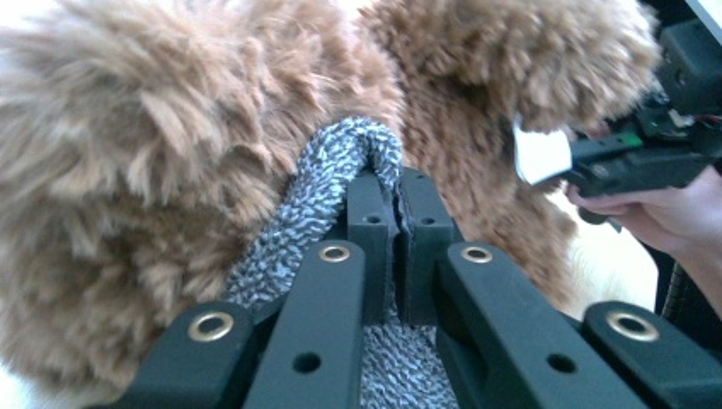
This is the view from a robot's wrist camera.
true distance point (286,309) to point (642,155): 9 in.
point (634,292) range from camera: 14 in.
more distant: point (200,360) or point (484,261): Point (484,261).
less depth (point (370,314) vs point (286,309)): Point (286,309).
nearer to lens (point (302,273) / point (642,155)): Point (302,273).
